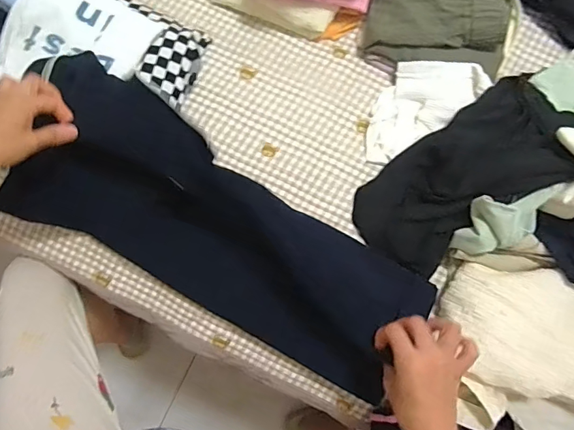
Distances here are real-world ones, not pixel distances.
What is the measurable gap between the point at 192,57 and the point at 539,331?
0.59m

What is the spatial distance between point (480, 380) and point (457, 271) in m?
0.15

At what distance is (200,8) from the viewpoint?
704mm

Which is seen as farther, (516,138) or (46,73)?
(516,138)

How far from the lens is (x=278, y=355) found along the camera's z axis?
63.3cm

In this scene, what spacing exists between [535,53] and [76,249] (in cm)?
79.7

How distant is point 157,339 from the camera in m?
1.08

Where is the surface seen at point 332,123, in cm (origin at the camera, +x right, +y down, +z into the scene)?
(6.4, -14.1, 70.2)

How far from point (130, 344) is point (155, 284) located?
53.0 centimetres

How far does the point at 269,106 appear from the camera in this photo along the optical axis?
68.7 cm

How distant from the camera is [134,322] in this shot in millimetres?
1032

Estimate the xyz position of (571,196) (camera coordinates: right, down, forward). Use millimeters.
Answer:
(337, -22, 608)

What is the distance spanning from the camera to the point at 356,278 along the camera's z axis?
652 millimetres

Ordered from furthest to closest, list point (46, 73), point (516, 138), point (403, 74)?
point (403, 74)
point (516, 138)
point (46, 73)

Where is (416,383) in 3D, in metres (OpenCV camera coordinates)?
(0.136, 0.184, 0.508)

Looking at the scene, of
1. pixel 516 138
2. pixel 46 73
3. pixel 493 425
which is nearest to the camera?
pixel 46 73

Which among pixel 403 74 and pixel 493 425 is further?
pixel 403 74

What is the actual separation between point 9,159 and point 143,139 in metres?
0.19

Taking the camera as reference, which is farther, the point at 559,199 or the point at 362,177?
the point at 362,177

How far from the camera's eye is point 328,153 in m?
0.69

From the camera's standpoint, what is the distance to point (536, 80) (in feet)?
2.46

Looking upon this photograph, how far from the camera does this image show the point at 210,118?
2.165 feet

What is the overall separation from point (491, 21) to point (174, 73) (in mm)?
470
